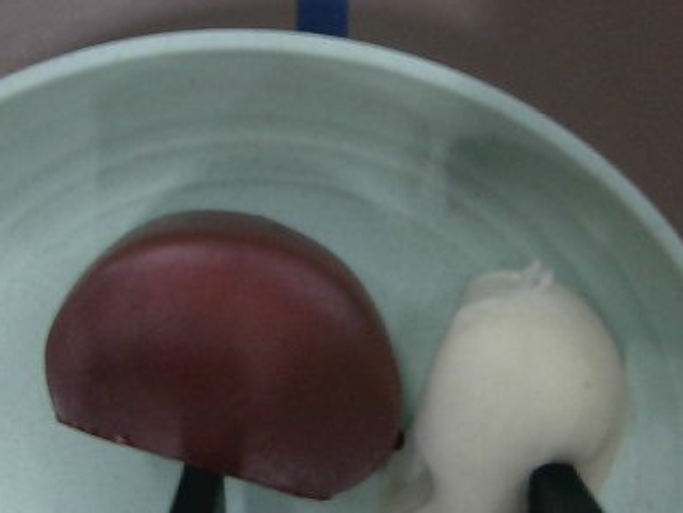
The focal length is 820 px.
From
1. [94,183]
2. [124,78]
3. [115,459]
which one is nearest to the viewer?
[124,78]

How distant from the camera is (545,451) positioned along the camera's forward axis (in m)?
0.148

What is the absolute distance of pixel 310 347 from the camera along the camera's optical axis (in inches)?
5.47

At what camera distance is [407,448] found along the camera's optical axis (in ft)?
0.518

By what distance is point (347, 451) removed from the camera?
141 millimetres

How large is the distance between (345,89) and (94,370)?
0.214 feet

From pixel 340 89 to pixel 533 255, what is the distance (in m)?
0.053

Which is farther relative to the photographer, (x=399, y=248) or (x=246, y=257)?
(x=399, y=248)

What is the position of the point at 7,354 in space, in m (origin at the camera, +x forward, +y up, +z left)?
(0.172, -0.021, 0.070)

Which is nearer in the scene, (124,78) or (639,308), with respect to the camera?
(124,78)

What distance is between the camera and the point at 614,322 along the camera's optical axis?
165mm

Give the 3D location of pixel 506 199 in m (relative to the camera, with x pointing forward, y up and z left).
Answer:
(0.158, 0.011, -0.032)

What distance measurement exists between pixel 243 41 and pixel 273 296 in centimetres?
4.3

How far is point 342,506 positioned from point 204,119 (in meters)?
0.093

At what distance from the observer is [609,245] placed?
154mm

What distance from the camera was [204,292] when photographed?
0.448 ft

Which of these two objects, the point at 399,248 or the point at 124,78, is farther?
the point at 399,248

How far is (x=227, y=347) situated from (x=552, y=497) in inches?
2.39

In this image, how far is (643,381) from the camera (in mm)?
168

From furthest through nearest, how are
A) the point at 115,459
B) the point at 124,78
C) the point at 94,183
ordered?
1. the point at 115,459
2. the point at 94,183
3. the point at 124,78

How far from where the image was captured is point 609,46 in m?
0.160

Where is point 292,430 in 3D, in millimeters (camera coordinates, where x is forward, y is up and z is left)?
(142, -30, 8)

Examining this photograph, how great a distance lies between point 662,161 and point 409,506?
0.085 metres
